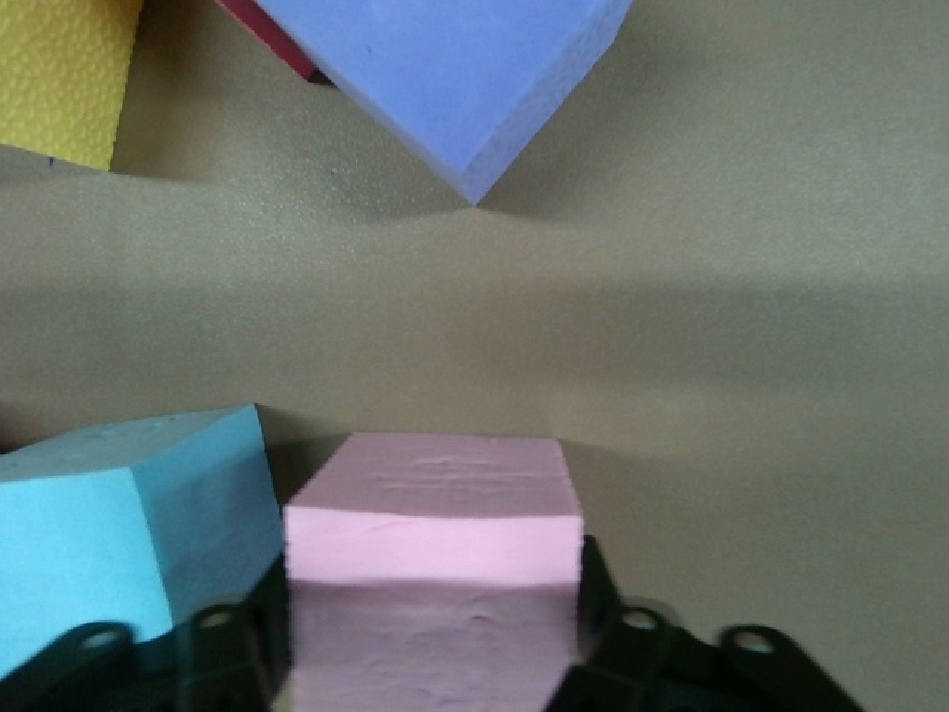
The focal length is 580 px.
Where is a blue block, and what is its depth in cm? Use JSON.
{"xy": [140, 522], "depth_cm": 12.4}
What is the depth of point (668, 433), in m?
0.177
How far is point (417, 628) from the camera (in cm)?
12.3
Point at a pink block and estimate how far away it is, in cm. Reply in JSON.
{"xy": [433, 545], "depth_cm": 12.0}
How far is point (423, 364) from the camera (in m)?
0.176
